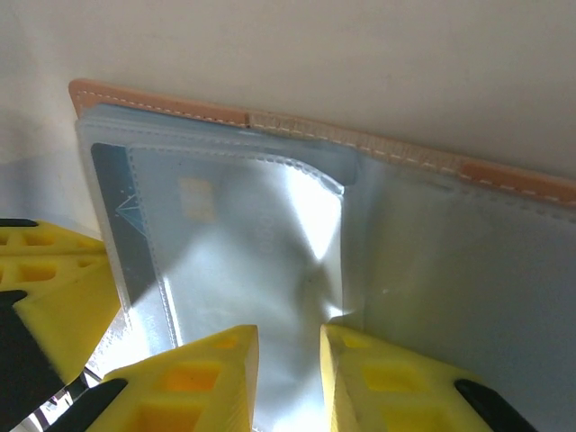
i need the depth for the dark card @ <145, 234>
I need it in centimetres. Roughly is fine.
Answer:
10 centimetres
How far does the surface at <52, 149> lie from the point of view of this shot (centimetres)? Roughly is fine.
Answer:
13 centimetres
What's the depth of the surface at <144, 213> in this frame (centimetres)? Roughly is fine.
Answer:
10 centimetres
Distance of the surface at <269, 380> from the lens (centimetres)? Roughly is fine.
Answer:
11 centimetres
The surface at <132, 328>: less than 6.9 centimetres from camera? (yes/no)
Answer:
no
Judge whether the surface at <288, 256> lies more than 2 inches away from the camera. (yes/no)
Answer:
yes
